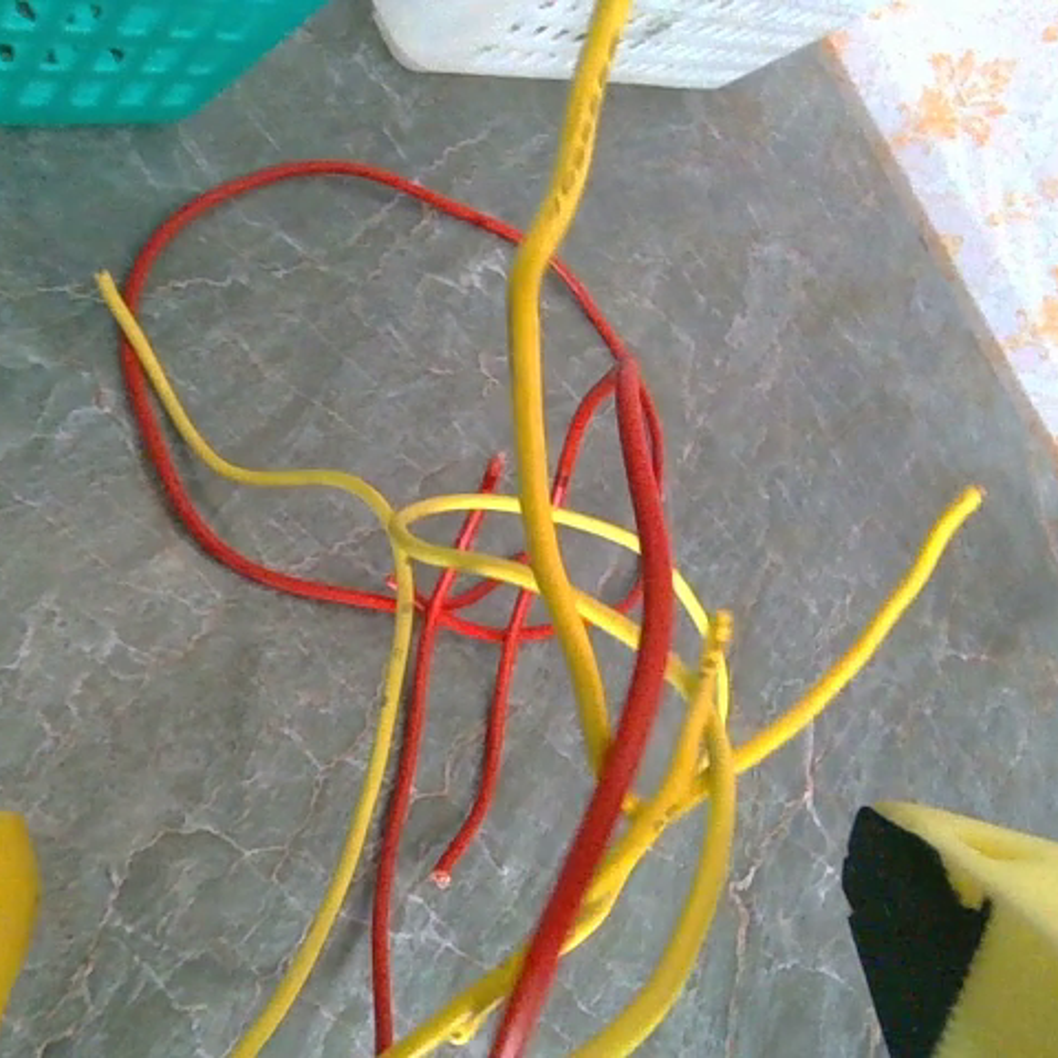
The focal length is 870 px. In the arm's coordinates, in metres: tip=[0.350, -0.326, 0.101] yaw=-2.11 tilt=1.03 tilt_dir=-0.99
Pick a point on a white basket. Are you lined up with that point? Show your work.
White basket: pixel (682, 42)
Spot straight below the gripper: (166, 882)
Error right in the picture ≈ 0.130 m
Error up in the picture ≈ 0.273 m
Picture right, in the arm's axes = (cos(yaw), sin(yaw)) = (cos(-2.11), sin(-2.11)) = (-0.513, -0.858)
Picture up, in the arm's axes = (-sin(yaw), cos(yaw)) = (0.858, -0.513)
Move = error right · picture right + error up · picture up = 0.130 · (-0.513, -0.858) + 0.273 · (0.858, -0.513) = (0.168, -0.252) m
New position = tip + move = (0.350, -0.326) + (0.168, -0.252) = (0.518, -0.578) m
Distance to move = √(0.168² + (-0.252)²) = 0.303 m
Lined up (within 0.02 m)? 0.303 ≥ 0.02, so no
